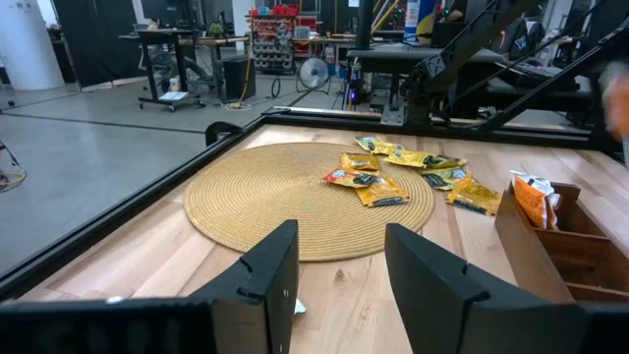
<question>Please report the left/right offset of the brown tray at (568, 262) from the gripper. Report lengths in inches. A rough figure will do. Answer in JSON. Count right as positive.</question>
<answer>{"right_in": 9}</answer>
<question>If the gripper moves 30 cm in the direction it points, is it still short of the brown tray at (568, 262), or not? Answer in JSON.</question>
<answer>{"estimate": false}</answer>
